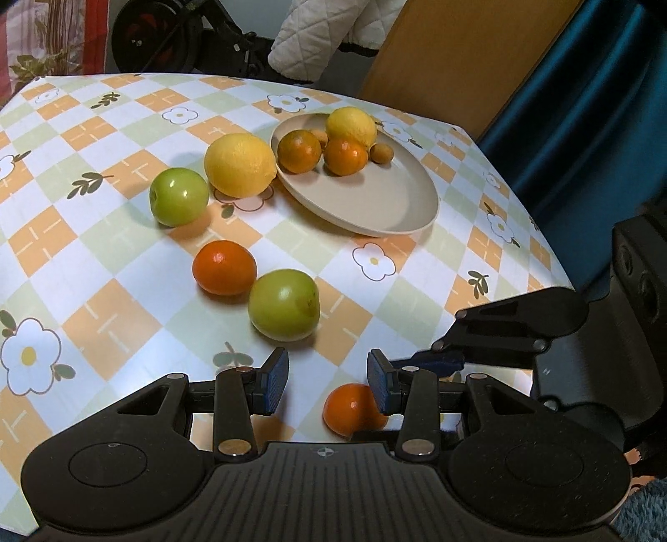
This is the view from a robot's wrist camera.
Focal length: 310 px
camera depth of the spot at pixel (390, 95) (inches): 24.2
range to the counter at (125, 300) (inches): 7.2
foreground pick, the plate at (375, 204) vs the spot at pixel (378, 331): spot at pixel (378, 331)
